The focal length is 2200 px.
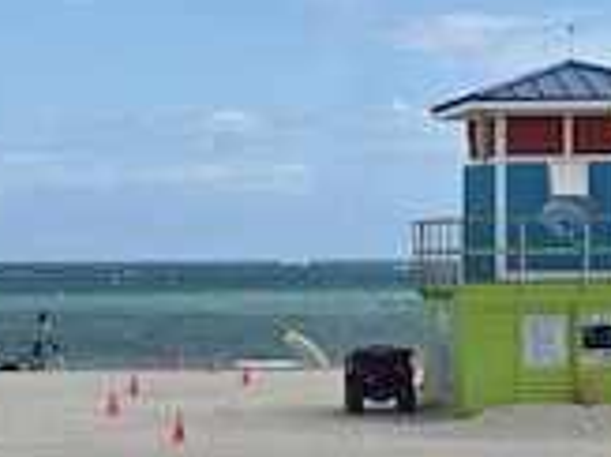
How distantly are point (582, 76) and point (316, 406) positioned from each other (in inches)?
233

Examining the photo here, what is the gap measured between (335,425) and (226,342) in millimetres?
42936

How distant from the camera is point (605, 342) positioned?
25.2m

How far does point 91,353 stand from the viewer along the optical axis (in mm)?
61043

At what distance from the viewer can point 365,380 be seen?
2652cm

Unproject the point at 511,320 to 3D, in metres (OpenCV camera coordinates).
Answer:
(2.29, 1.03, 25.02)

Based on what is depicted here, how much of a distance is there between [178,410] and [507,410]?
485 cm

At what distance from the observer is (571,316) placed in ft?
82.5

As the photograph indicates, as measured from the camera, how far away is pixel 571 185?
24824mm

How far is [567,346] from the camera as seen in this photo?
25.1 metres

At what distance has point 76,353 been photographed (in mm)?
60718

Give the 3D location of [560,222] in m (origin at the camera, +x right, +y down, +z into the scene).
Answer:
(2.79, -0.06, 24.78)

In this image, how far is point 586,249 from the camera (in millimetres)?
24772

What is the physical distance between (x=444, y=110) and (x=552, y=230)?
6.47 feet

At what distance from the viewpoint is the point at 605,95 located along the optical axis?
80.8 ft

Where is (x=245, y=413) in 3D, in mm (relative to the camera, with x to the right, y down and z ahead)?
(-730, 2262, 26866)
